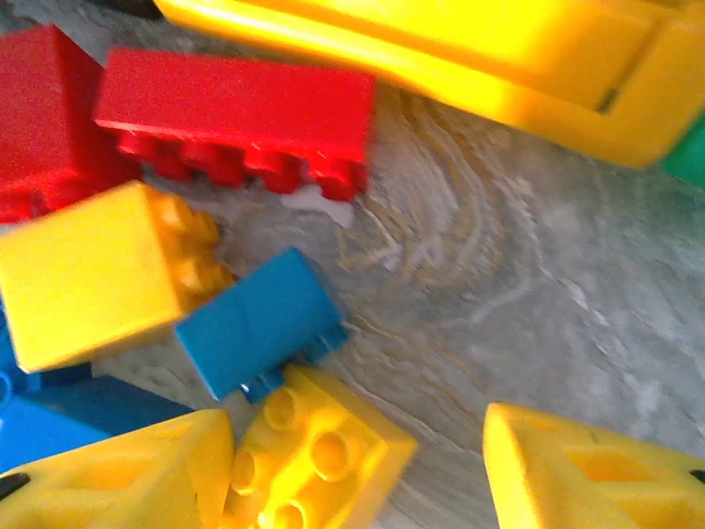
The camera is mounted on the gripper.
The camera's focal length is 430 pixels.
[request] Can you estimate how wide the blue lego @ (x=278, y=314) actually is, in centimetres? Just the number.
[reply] 2.0
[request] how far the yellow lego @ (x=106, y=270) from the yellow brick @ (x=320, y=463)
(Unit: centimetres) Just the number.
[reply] 6.3
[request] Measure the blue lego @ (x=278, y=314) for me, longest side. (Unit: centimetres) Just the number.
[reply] 3.2
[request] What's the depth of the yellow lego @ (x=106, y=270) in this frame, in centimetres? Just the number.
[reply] 9.5
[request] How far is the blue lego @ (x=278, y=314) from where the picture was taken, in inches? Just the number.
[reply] 3.6
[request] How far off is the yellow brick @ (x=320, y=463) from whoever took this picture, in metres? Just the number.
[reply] 0.093
